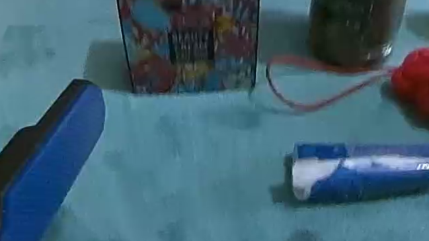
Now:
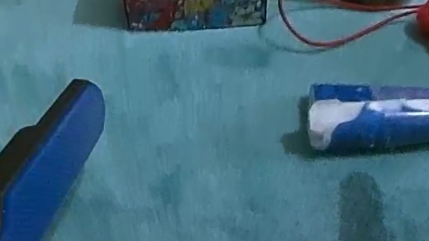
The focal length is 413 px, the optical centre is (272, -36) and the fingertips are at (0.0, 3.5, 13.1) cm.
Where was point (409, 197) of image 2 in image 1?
[380, 238]
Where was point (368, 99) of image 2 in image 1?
[344, 156]
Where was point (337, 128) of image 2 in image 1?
[316, 183]
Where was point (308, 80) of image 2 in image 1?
[292, 139]
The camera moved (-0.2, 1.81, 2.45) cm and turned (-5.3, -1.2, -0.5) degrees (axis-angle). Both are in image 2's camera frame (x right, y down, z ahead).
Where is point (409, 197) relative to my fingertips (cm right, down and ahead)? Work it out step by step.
In image 1: (380, 238)
Lens distortion: large, but it has little effect on this depth
With the camera's turn undone = (380, 238) rotated by (5.3, 1.2, 0.5) degrees = (381, 188)
Parallax in x = 381 − 409 = -28 px
Pixels from centre = 381 − 272 = 109 px
Depth = (focal length × move right − pixels from centre × move ahead) / parallax = (413 × (-0.2) − 109 × 2.45) / (-28) = (-82.6 − 267.05) / (-28) = -349.65 / (-28) = 12.5 cm
Right of the camera ≈ 4.9 cm
Down from the camera ≈ 8.3 cm
Offset = (right, down, depth) − fingertips = (4.9, 8.3, 12.5) − (0.0, 3.5, 13.1) = (4.9, 4.8, -0.6) cm
Would the fingertips close on that exact spot? no
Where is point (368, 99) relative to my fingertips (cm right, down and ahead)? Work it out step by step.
In image 1: (344, 156)
Lens distortion: large, but it has little effect on this depth
With the camera's turn undone = (344, 156) rotated by (5.3, 1.2, 0.5) degrees = (349, 113)
Parallax in x = 349 − 368 = -19 px
Pixels from centre = 349 − 272 = 77 px
Depth = (focal length × move right − pixels from centre × move ahead) / parallax = (413 × (-0.2) − 77 × 2.45) / (-19) = (-82.6 − 188.65) / (-19) = -271.25 / (-19) = 14.3 cm
Right of the camera ≈ 3.5 cm
Down from the camera ≈ 4.9 cm
Offset = (right, down, depth) − fingertips = (3.5, 4.9, 14.3) − (0.0, 3.5, 13.1) = (3.5, 1.4, 1.2) cm
Would the fingertips close on that exact spot? maybe
